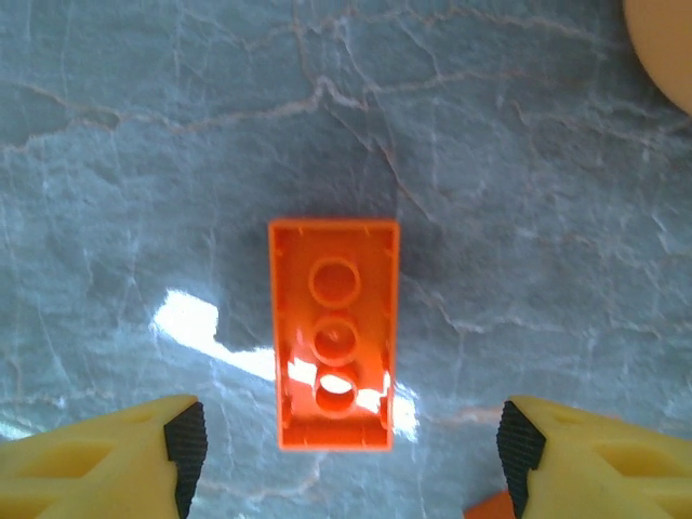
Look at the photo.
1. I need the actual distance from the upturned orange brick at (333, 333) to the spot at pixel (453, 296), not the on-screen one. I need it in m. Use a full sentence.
The distance of the upturned orange brick at (333, 333) from the spot at pixel (453, 296) is about 0.036 meters.
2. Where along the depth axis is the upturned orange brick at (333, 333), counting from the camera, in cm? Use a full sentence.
Relative to the camera, the upturned orange brick at (333, 333) sits at a depth of 11.2 centimeters.
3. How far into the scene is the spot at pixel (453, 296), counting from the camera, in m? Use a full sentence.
The spot at pixel (453, 296) is at a depth of 0.121 meters.
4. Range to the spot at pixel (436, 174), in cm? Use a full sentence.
From the lens, the spot at pixel (436, 174) is about 11.3 centimeters away.
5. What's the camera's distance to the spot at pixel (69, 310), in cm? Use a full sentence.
The spot at pixel (69, 310) lies at roughly 12.2 centimeters from the camera.
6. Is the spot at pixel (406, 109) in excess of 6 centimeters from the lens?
yes
